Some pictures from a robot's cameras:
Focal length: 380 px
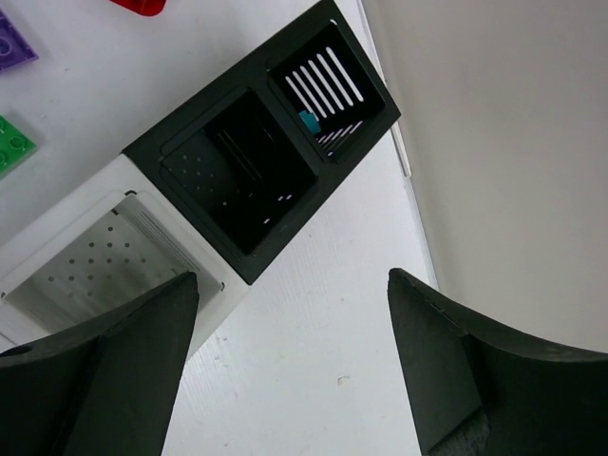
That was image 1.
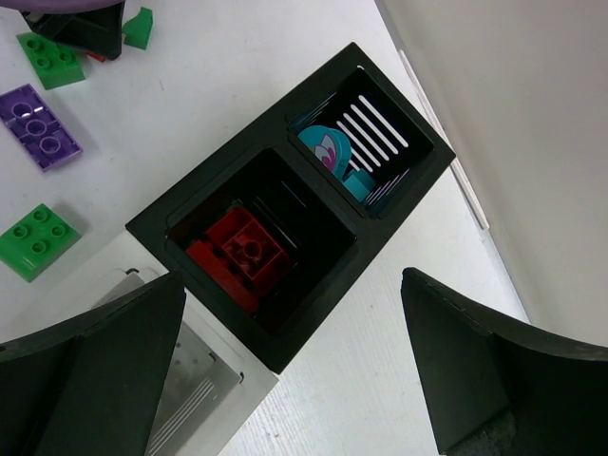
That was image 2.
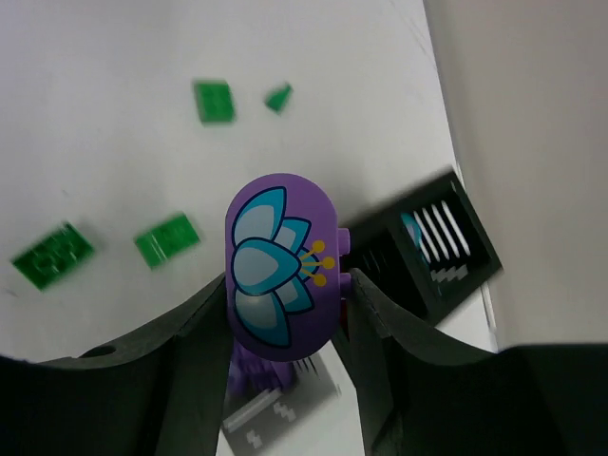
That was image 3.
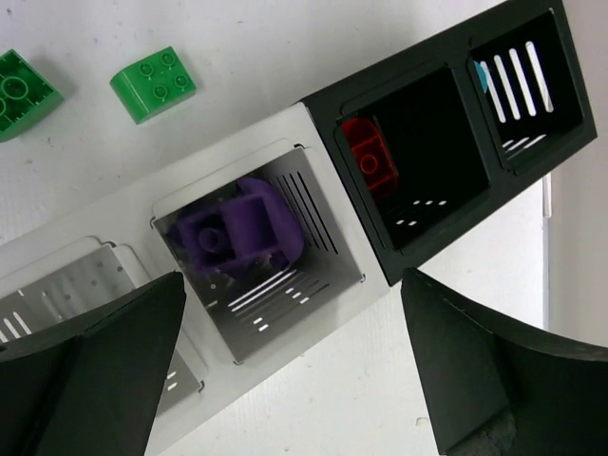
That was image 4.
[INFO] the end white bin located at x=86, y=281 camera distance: 24 cm
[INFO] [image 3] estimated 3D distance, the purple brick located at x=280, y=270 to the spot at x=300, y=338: 2 cm
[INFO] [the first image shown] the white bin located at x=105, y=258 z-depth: 28 cm
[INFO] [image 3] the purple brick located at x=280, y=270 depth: 12 cm
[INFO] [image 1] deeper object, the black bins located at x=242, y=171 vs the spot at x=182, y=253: The black bins located at x=242, y=171
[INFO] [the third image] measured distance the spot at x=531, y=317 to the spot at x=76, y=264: 52 cm
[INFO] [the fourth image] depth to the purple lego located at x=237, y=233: 20 cm
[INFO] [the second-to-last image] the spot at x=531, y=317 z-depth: 49 cm
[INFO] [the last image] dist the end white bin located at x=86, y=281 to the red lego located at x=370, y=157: 21 cm
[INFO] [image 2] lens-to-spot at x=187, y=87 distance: 34 cm
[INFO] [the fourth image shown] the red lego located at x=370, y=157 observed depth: 26 cm
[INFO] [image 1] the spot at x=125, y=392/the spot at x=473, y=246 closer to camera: The spot at x=125, y=392
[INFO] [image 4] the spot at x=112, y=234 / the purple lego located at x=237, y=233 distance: 7 cm
